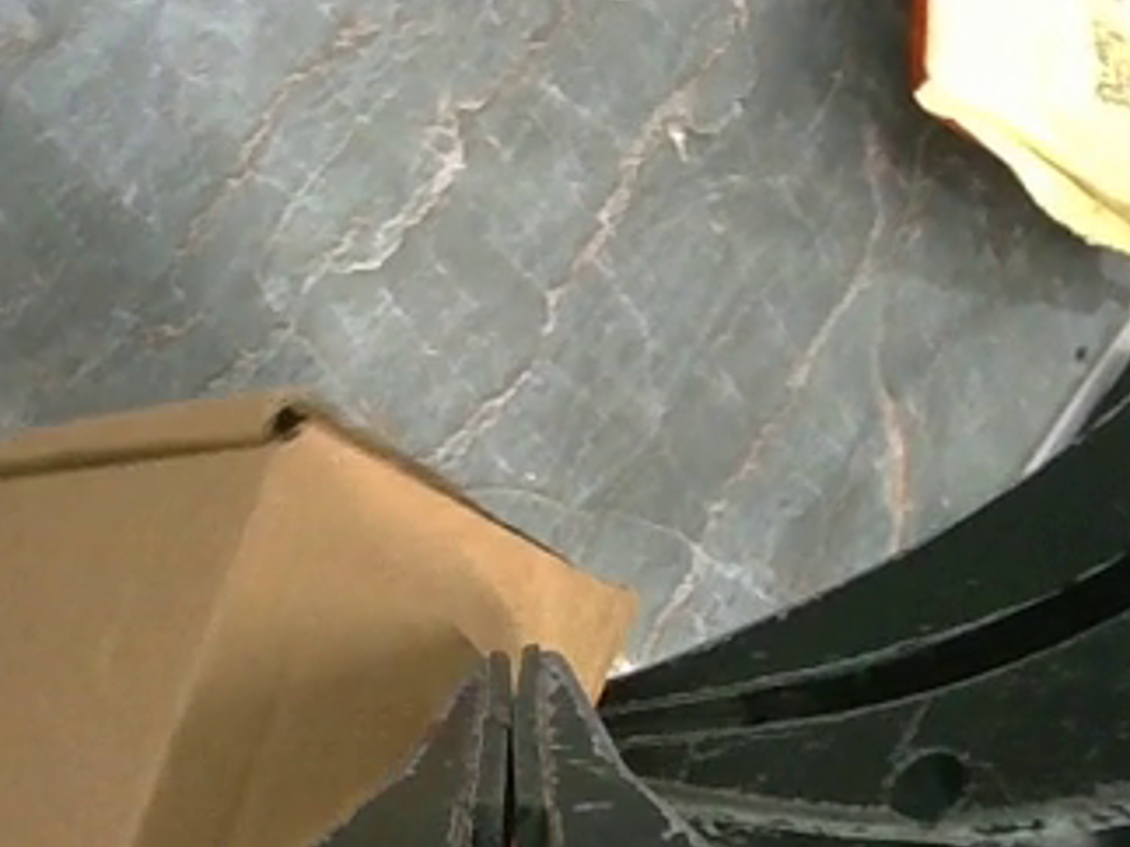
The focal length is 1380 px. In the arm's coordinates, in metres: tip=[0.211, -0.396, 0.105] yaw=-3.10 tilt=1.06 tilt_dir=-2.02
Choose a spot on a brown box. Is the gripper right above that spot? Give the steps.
Brown box: pixel (176, 631)
Where the gripper would land: (126, 639)
Gap right in the picture ≈ -0.033 m, after correcting for the viewing angle (in raw pixels, the point is right of the landing spot)
Gap up in the picture ≈ 0.007 m
Picture right, in the arm's axes = (cos(yaw), sin(yaw)) = (cos(-3.10), sin(-3.10)) = (-0.999, -0.042)
Picture up, in the arm's axes = (-sin(yaw), cos(yaw)) = (0.042, -0.999)
Move = gap right * picture right + gap up * picture up = -0.033 * (-0.999, -0.042) + 0.007 * (0.042, -0.999) = (0.033, -0.006) m
Goal = tip + move = (0.211, -0.396) + (0.033, -0.006) = (0.244, -0.402) m
Length of the move = sqrt(0.033^2 + (-0.006)^2) = 0.034 m
Lined up (within 0.02 m)? 0.034 >= 0.02, so no
